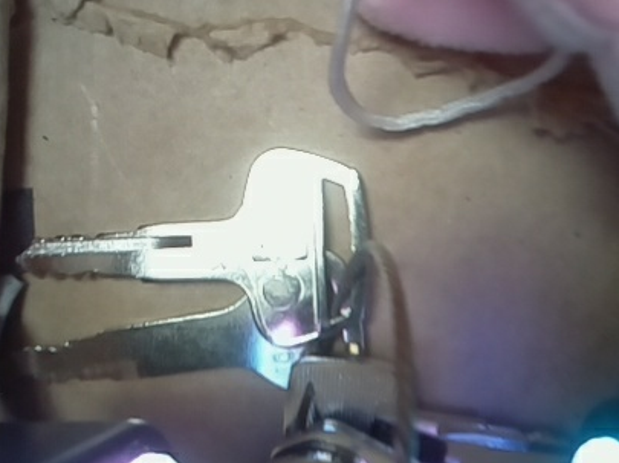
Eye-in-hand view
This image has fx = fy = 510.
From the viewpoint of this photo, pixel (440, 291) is 74 mm away.
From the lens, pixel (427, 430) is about 75 mm away.
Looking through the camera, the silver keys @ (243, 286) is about 79 mm away.
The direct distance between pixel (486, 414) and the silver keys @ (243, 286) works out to 43 mm.
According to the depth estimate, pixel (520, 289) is 72 mm from the camera.
